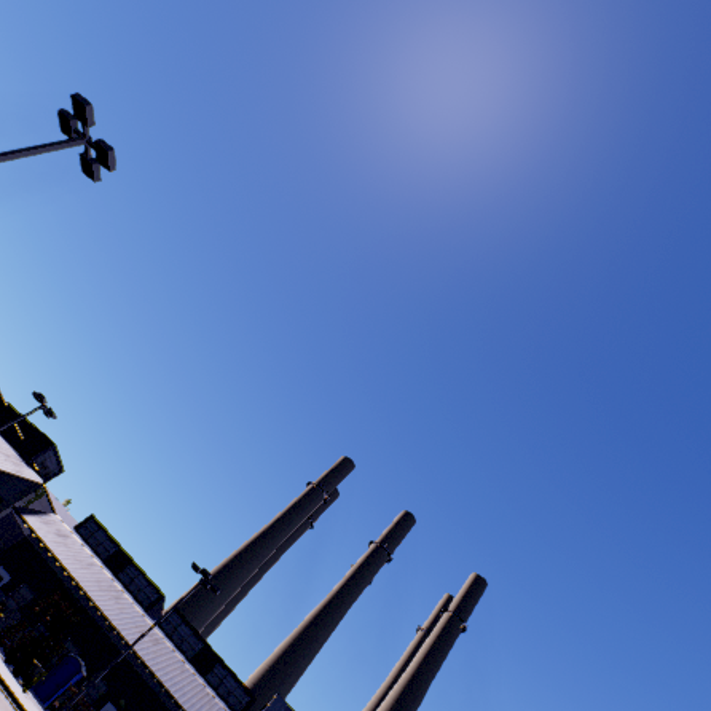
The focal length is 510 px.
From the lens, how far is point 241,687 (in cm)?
4319

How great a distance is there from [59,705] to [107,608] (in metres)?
6.35

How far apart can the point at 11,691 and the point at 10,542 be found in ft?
82.1

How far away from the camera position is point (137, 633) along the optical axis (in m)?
38.1

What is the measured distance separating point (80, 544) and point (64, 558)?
552 cm

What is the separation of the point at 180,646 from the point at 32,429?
22834 mm

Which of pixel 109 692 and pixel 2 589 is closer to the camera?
pixel 109 692

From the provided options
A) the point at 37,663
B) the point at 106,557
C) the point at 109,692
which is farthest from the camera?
the point at 106,557

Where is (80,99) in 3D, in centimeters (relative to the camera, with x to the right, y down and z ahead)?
(-771, -714, 1454)

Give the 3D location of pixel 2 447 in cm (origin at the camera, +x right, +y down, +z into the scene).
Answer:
(-2782, 731, 4024)

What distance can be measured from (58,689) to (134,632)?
5.65m

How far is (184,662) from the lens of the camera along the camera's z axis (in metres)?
40.6

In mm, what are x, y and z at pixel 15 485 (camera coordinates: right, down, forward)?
(-27044, 10406, 40501)

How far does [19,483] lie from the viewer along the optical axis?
40.7 metres

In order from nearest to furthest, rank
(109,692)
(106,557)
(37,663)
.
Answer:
(37,663), (109,692), (106,557)

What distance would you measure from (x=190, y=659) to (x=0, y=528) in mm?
18939

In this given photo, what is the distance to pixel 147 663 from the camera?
35.2m

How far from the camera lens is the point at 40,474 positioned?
148 feet

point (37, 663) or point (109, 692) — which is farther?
point (109, 692)

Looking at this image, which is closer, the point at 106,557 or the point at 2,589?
the point at 2,589

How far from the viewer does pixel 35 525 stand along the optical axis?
39.7 metres

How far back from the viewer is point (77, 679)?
115 ft

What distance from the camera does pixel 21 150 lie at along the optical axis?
14.2 meters
